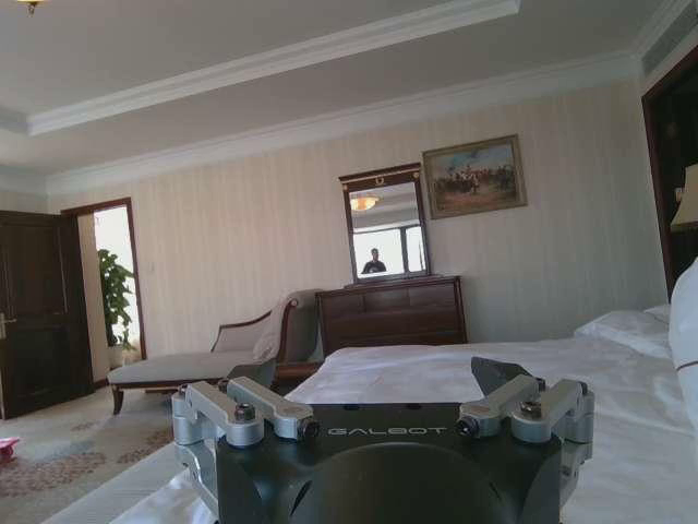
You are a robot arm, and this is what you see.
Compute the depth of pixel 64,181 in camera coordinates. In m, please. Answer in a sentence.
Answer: From where the picture was taken, pixel 64,181 is about 4.70 meters away.
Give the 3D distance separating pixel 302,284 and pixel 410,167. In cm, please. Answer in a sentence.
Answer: Measured in 3D, the distance from pixel 302,284 to pixel 410,167 is 144 centimeters.
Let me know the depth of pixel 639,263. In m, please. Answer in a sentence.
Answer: The distance between the lens and pixel 639,263 is 3.34 meters.
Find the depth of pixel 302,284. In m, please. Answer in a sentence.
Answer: Pixel 302,284 appears at a camera distance of 4.04 meters.
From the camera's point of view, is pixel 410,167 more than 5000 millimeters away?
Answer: no
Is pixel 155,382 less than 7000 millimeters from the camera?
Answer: yes
